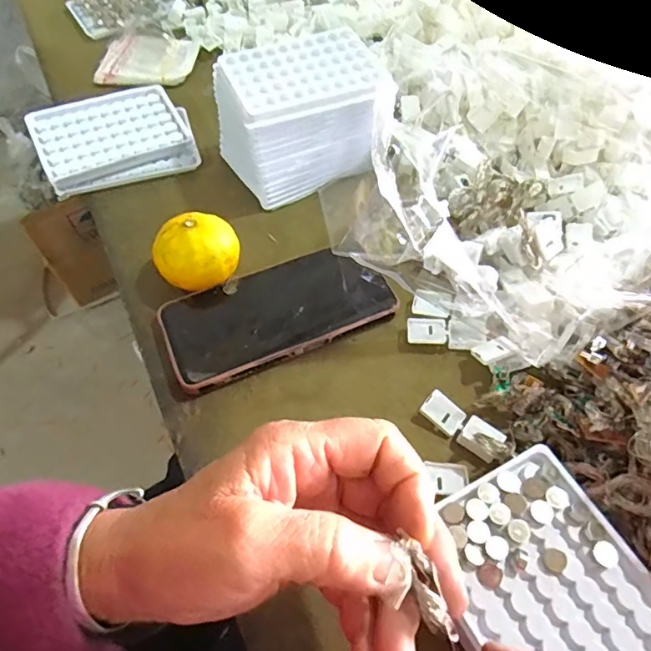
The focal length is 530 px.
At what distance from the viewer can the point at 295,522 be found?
0.185m

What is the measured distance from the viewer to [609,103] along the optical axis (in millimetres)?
434

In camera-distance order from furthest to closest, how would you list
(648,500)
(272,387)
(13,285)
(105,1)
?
(13,285) > (105,1) > (272,387) > (648,500)

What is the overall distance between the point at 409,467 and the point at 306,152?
0.300 metres

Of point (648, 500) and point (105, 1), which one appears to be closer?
point (648, 500)

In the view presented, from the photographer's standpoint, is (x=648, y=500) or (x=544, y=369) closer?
(x=648, y=500)

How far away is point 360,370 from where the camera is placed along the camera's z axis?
367 millimetres

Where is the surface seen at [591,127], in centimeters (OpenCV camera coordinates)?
(21.8, -16.3, 43.1)

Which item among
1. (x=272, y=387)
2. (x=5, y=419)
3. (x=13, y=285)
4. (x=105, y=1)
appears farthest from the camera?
(x=13, y=285)

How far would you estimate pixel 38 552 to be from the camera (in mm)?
208

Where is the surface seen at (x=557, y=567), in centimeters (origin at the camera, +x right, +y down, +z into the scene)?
(11.7, 12.2, 26.6)

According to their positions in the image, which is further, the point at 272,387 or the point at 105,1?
the point at 105,1

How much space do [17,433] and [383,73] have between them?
107.6 cm

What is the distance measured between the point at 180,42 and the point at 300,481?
0.565 m

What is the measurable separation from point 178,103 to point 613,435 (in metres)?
0.480

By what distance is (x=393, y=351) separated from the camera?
0.377 meters

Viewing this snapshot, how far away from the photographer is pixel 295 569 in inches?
7.08

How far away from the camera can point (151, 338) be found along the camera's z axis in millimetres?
382

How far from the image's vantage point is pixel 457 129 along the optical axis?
474mm

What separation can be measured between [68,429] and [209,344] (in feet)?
3.112

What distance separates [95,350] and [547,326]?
1.075m

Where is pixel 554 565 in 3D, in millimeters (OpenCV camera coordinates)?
(116, 122, 267)

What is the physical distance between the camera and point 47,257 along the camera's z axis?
115.2 cm
